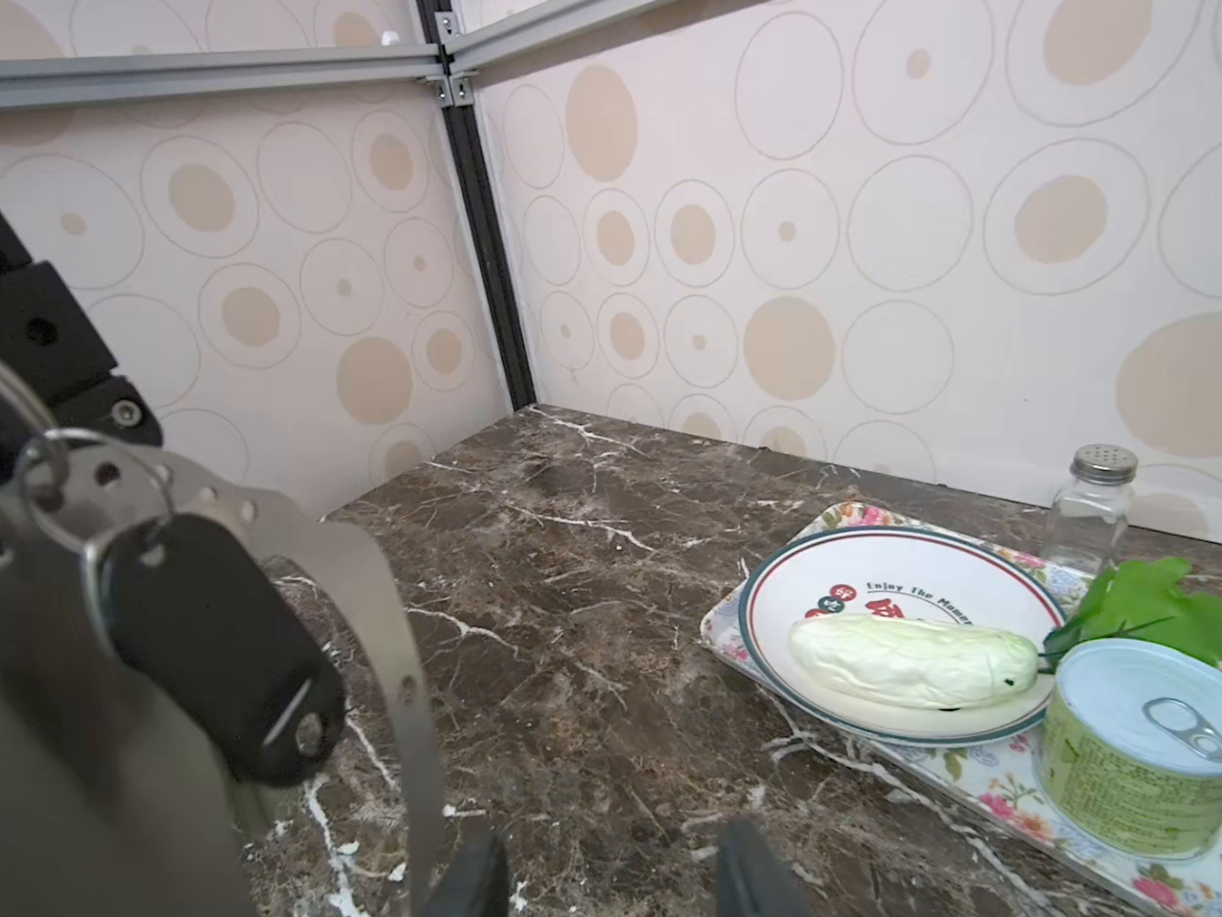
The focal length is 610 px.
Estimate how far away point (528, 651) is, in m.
0.470
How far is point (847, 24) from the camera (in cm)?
49.3
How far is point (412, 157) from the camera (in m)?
0.771
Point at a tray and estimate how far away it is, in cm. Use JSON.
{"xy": [1214, 896], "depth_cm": 26.6}
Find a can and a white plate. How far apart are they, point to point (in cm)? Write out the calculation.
Can: pixel (1153, 737), depth ≈ 26.6 cm
White plate: pixel (875, 571), depth ≈ 46.3 cm
Gap across the image ≈ 6.2 cm
Depth gap = 46.3 - 26.6 = 19.7 cm
Distance = √(gap across the image² + depth gap²) = √(6.2² + 19.7²) = 20.7 cm
